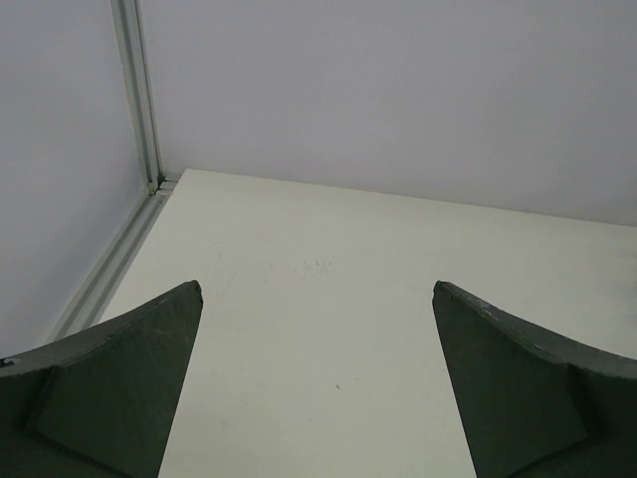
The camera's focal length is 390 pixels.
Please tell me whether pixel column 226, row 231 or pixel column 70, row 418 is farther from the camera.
pixel column 226, row 231

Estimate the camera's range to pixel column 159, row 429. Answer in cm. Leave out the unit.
11.2

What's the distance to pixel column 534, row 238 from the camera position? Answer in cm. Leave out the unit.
72.0

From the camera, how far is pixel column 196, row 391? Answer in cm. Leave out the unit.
41.7

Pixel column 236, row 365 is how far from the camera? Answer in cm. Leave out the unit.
44.6

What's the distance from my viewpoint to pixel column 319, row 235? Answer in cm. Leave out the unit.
64.6

